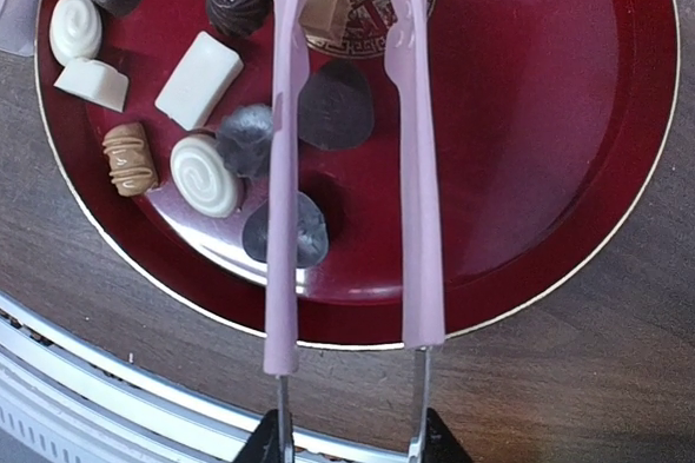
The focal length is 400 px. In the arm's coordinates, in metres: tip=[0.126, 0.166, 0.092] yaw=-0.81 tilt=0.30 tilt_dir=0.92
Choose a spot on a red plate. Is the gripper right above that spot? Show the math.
Red plate: at (555, 45)
Where the gripper would land: (358, 330)
Offset right in the image ~ 0.092 m
Offset up in the image ~ 0.121 m
Image right, in the arm's axes = (cos(yaw), sin(yaw)) = (cos(-0.81), sin(-0.81)) = (0.689, -0.724)
Image up, in the arm's axes = (-sin(yaw), cos(yaw)) = (0.724, 0.689)
Move = offset right * image right + offset up * image up = 0.092 * (0.689, -0.724) + 0.121 * (0.724, 0.689) = (0.151, 0.017) m
Goal = tip + move = (0.126, 0.166) + (0.151, 0.017) = (0.277, 0.183) m
Distance to move = sqrt(0.151**2 + 0.017**2) = 0.152 m
Lined up (within 0.02 m)? 0.152 >= 0.02, so no
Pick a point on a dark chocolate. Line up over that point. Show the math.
Dark chocolate: at (335, 104)
Where the gripper would land: (358, 330)
Offset right in the image ~ -0.008 m
Offset up in the image ~ 0.088 m
Image right, in the arm's axes = (cos(yaw), sin(yaw)) = (cos(-0.81), sin(-0.81)) = (0.689, -0.724)
Image up, in the arm's axes = (-sin(yaw), cos(yaw)) = (0.724, 0.689)
Move = offset right * image right + offset up * image up = -0.008 * (0.689, -0.724) + 0.088 * (0.724, 0.689) = (0.058, 0.066) m
Goal = tip + move = (0.126, 0.166) + (0.058, 0.066) = (0.184, 0.232) m
Distance to move = sqrt(0.058**2 + 0.066**2) = 0.088 m
Lined up already (within 0.02 m)? 0.088 >= 0.02, so no
